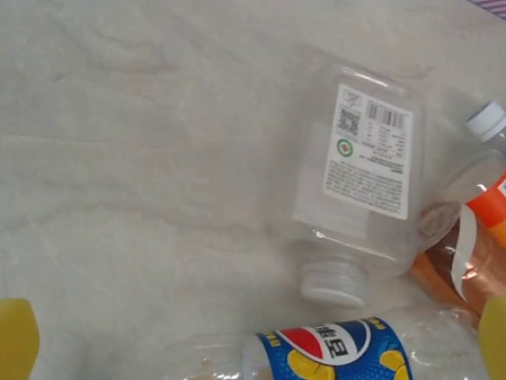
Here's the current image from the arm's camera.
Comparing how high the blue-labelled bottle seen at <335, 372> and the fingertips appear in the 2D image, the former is lower.
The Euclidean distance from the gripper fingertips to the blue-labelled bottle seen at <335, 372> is 152 mm.
